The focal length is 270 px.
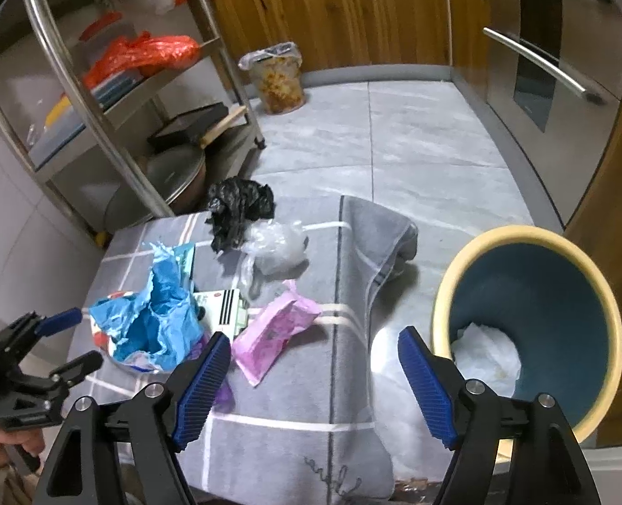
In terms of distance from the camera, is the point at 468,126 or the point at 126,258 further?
the point at 468,126

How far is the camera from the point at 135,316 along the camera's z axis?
0.718ft

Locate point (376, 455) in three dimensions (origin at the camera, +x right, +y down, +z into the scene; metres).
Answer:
(0.073, 0.228, 0.238)

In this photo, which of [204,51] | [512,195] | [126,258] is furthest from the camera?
[512,195]

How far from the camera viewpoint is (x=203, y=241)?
410 millimetres

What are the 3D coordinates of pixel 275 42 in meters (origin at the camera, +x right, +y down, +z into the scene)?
(-0.181, -1.051, 1.054)

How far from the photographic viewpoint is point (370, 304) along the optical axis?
42.8cm

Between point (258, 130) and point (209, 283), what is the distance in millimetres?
746

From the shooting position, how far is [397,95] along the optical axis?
1.053 m

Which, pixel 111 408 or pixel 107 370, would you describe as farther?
pixel 107 370

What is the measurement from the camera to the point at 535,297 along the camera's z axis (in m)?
0.301

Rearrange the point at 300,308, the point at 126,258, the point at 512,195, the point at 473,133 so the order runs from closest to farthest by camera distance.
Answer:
1. the point at 300,308
2. the point at 126,258
3. the point at 512,195
4. the point at 473,133

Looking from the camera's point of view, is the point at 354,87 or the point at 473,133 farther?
the point at 354,87

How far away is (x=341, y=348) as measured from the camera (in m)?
0.267

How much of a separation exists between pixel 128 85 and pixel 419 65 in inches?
50.19

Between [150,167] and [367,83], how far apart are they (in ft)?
3.661

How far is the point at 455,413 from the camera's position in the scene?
2.39 inches

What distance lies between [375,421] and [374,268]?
269 millimetres

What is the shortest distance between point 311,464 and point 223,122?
32.17 inches

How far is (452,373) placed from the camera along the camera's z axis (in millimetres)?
77

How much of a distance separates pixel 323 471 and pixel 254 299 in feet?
0.698

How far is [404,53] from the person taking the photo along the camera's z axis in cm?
101.4

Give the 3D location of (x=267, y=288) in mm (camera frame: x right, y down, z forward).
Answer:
(-54, 44, 330)
